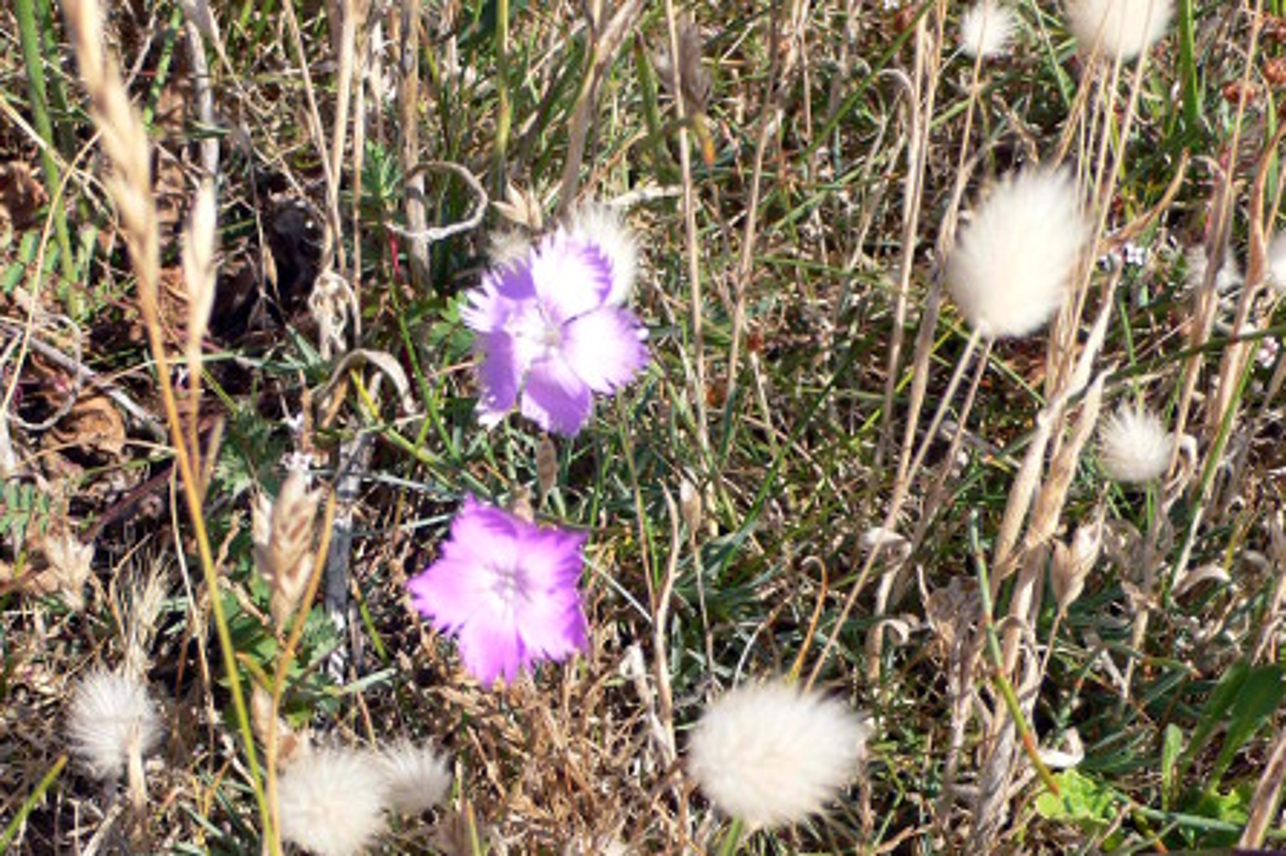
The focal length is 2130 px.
I'm trying to tell which is farther from the camera, the dried flower head seen at [774, 753] or the pink flower seen at [557, 330].
A: the dried flower head
B: the pink flower
B
what is distance of pixel [41, 675] to the camera
A: 33.2 centimeters
B: 16.5 centimeters
A
How distant is the pink flower seen at [557, 330] from the dried flower head seen at [774, 753]?
A: 51.3 centimeters
B: 15.7 centimeters
C: 8.7 centimeters
D: 28.4 centimeters
C
what is distance between pixel [373, 592] and pixel [650, 430]
A: 18.3 centimeters
B: 5.3 centimeters
C: 9.8 centimeters
B
Report the depth value at pixel [108, 318].
A: 37.9 centimeters
B: 22.3 centimeters
A
